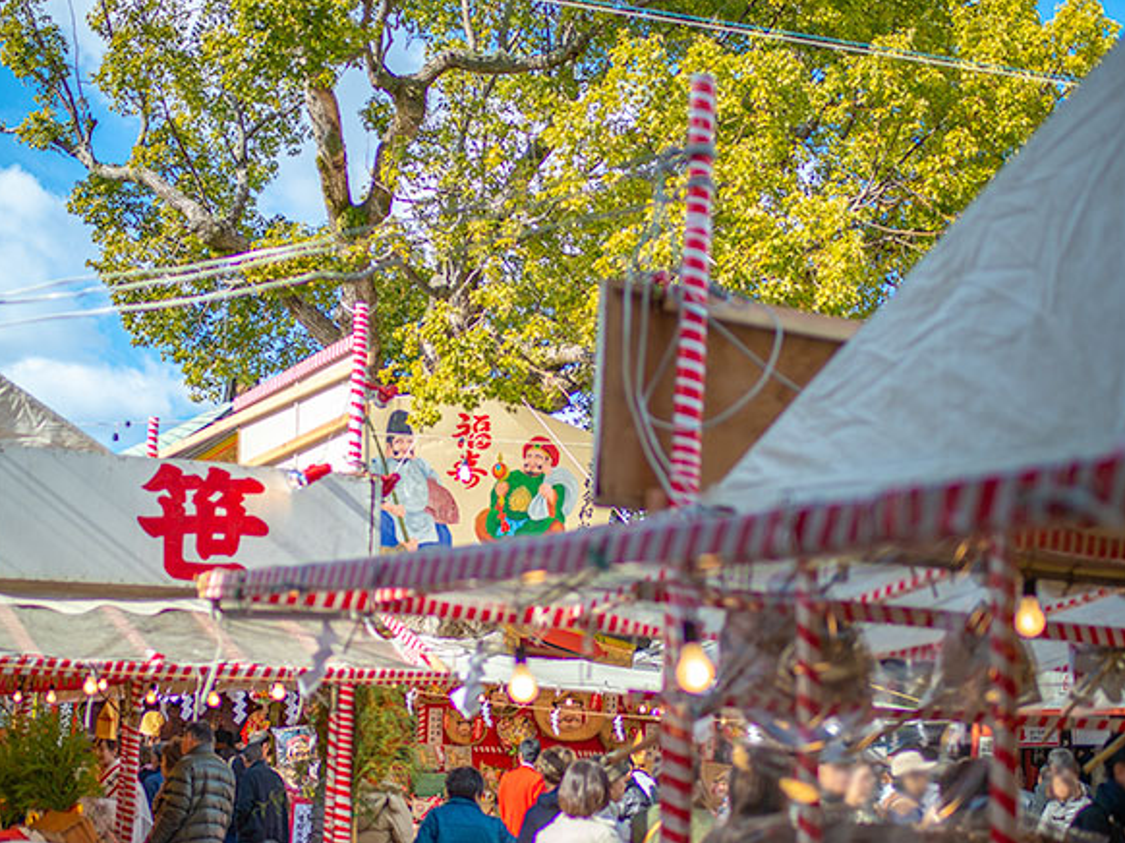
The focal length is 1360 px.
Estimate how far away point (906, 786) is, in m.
6.898
